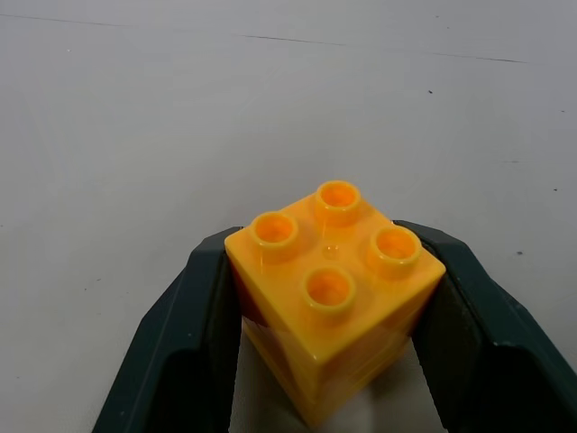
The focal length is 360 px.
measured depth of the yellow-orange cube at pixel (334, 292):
6.8 cm
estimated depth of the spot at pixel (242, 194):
13.6 cm
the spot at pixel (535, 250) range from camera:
12.2 cm
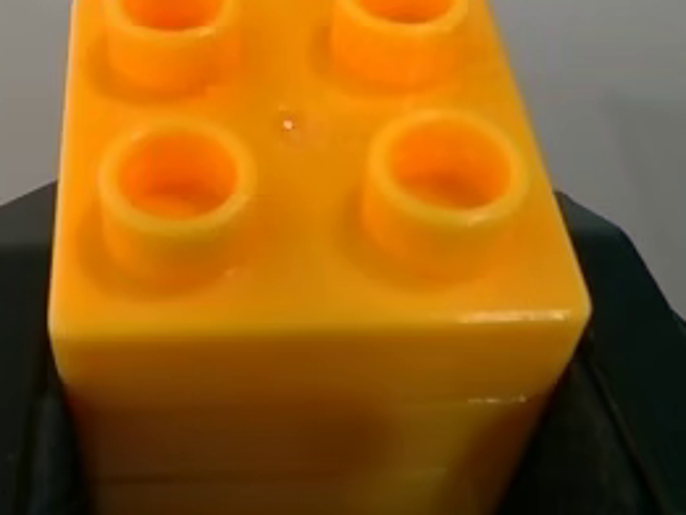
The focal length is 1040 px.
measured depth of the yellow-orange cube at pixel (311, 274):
6.6 cm
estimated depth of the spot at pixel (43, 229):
8.1 cm
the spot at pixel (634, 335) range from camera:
7.3 cm
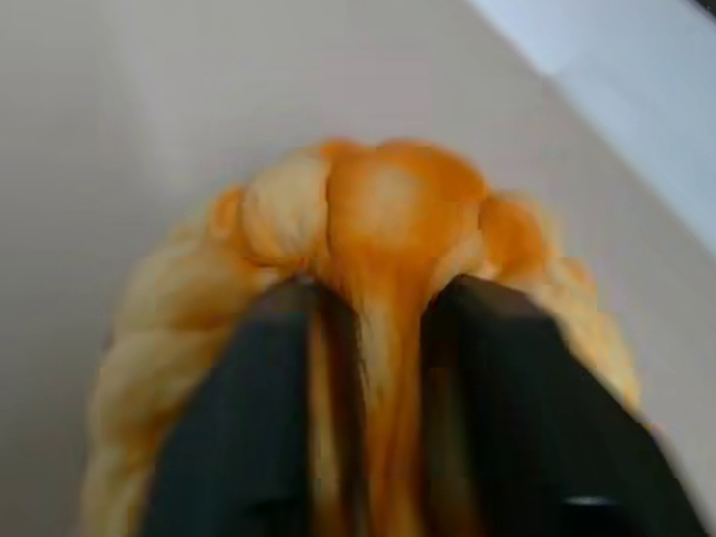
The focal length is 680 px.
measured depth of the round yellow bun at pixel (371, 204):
9.3 cm
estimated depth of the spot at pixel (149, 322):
9.6 cm
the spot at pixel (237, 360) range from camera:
7.2 cm
